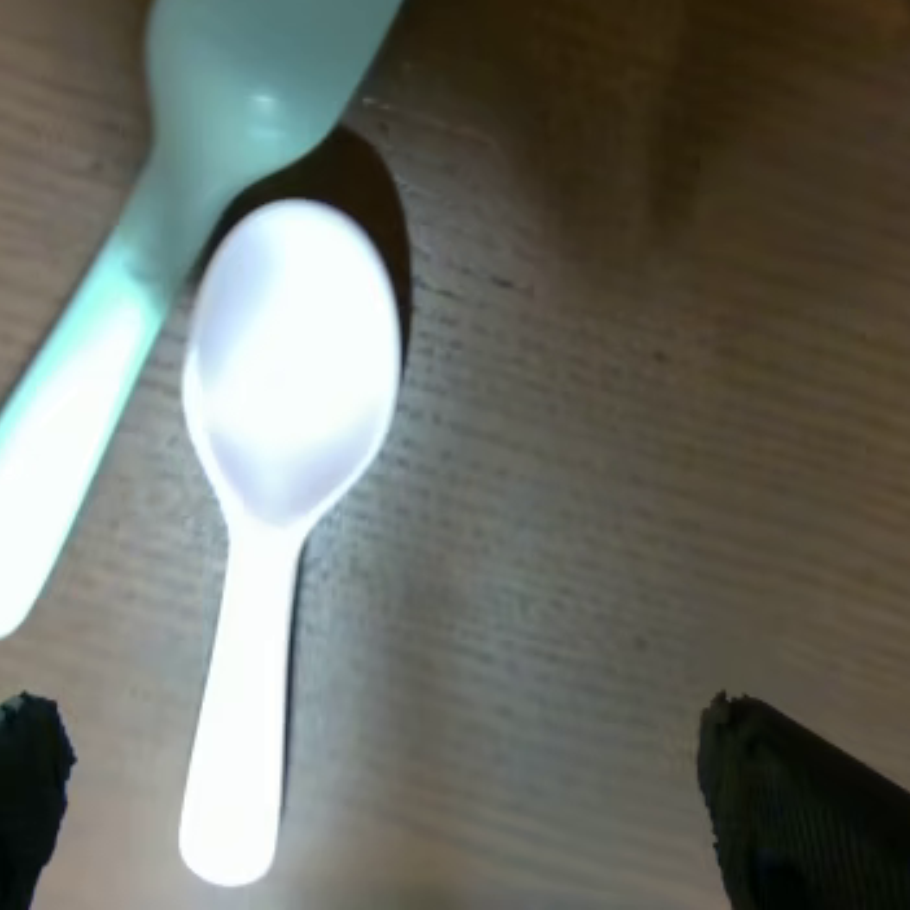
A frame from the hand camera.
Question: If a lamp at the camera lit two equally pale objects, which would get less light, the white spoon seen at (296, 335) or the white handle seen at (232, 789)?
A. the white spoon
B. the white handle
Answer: B

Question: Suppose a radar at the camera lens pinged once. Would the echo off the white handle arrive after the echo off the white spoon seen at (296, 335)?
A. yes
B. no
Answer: A

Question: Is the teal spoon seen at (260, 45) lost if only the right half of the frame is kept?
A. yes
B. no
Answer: A

